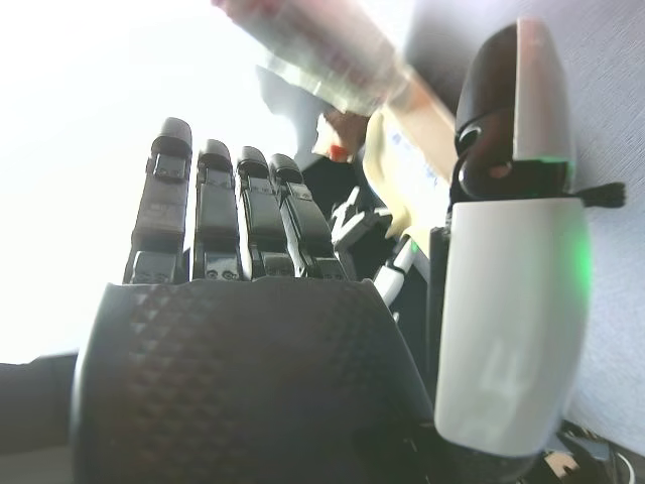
Need depth of the spot at pixel (573, 404) from the camera. Report lengths in cm. A rough figure will do. Leave out the unit.
39
